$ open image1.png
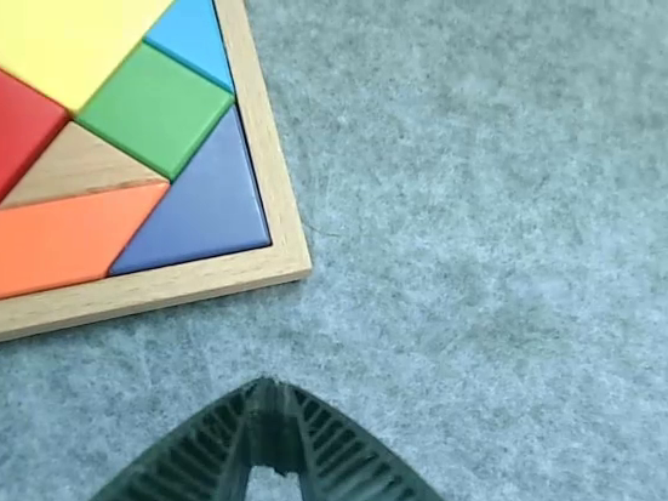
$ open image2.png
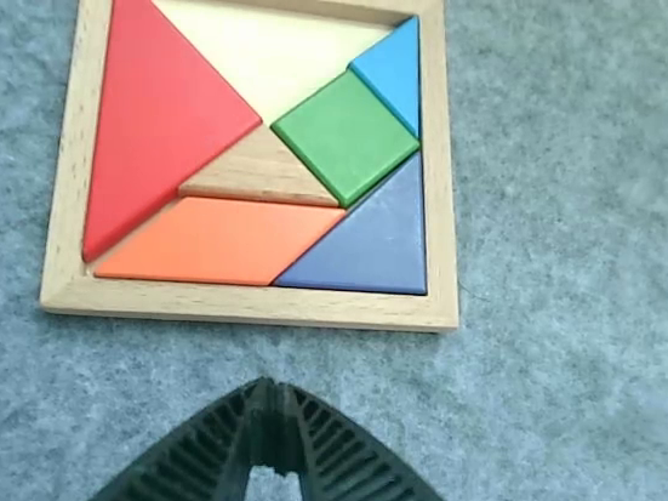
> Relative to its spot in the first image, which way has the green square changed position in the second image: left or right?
Right.
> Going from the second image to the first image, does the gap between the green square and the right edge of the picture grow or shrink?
Grow.
